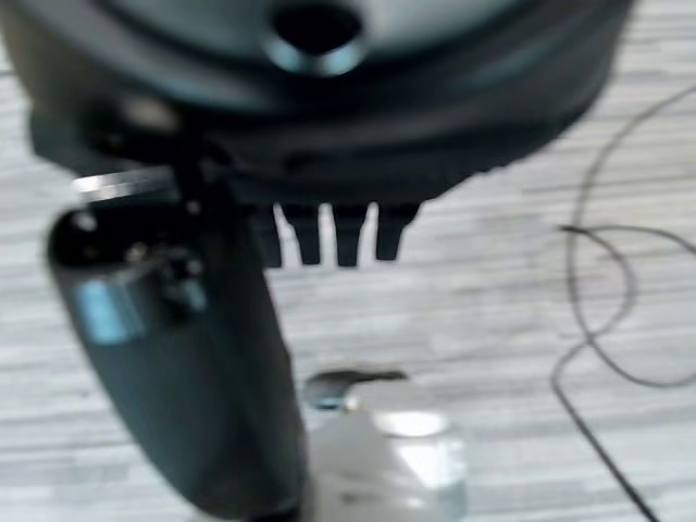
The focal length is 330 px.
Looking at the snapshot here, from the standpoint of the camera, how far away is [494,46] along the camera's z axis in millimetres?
38

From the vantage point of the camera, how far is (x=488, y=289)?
608 millimetres

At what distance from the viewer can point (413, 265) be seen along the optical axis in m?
0.614

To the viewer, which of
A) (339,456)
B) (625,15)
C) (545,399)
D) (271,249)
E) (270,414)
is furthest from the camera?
(545,399)

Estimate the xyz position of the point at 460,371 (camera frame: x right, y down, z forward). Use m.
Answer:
(0.205, 0.180, 0.594)

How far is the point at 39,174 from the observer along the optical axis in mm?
630

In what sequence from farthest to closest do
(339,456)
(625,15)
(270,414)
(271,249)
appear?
1. (339,456)
2. (271,249)
3. (270,414)
4. (625,15)

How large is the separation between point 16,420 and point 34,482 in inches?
4.53

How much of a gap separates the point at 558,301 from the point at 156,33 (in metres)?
0.704

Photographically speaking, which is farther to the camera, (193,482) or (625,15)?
(193,482)

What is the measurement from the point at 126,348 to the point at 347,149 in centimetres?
4.5

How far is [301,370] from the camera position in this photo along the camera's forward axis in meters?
0.598

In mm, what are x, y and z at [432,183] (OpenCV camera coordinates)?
(17, -17, 64)

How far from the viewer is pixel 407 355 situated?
59.8 centimetres

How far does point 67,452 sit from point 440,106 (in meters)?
0.809

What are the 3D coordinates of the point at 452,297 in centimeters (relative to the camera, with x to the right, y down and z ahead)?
(19.6, 4.7, 60.7)

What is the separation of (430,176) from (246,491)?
0.078 m

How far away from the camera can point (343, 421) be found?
27.2 cm

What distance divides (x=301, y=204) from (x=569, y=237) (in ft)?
2.240

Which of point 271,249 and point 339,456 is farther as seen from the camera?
point 339,456

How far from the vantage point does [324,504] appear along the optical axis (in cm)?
18.5

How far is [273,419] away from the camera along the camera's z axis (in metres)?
0.069

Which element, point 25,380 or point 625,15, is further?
point 25,380
